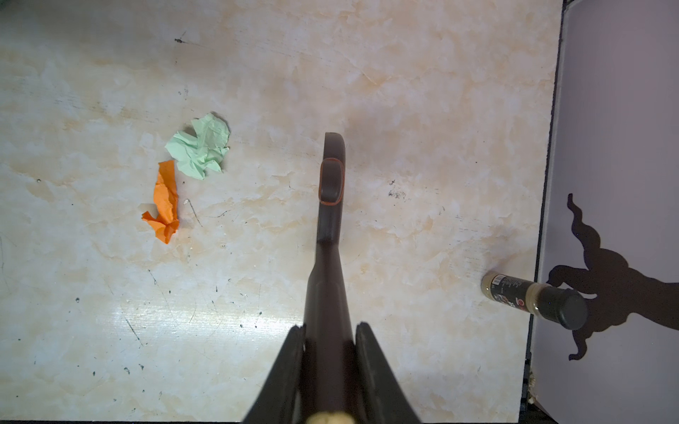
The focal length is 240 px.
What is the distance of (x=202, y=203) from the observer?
28.4 cm

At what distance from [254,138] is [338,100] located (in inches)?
4.77

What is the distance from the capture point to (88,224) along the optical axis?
25.9cm

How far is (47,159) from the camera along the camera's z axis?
25.3 centimetres

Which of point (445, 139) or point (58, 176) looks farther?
point (445, 139)

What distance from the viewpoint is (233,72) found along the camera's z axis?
29.6cm

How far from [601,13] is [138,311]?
826mm

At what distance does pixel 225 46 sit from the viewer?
0.294 m

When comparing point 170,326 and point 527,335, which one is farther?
point 527,335

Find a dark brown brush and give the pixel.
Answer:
[331, 220]

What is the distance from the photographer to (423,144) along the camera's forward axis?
0.348 meters

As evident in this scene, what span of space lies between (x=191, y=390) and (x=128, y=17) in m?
0.411

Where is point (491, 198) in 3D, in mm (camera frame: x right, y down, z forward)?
(252, -5, 370)

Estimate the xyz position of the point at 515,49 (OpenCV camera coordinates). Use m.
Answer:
(0.303, -0.233, 0.388)

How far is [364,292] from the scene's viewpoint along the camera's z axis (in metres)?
0.323

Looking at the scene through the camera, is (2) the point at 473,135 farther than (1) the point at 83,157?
Yes

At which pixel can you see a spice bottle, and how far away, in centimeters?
(532, 300), 28.8 centimeters

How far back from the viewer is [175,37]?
0.928 feet

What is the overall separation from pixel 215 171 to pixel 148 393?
24.6cm
